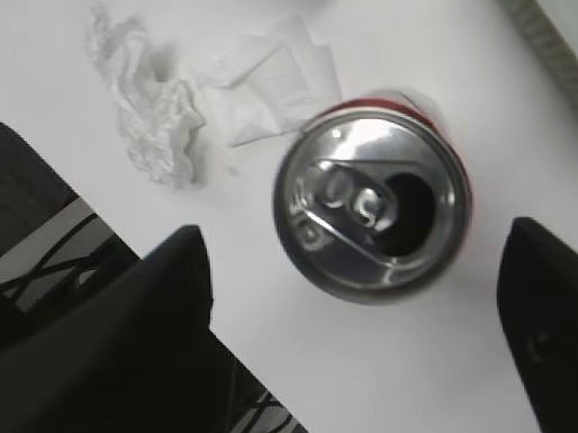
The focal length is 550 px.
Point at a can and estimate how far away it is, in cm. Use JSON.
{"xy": [373, 196], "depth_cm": 14.6}
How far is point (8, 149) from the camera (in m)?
1.17
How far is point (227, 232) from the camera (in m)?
0.31
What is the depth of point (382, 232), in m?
0.15
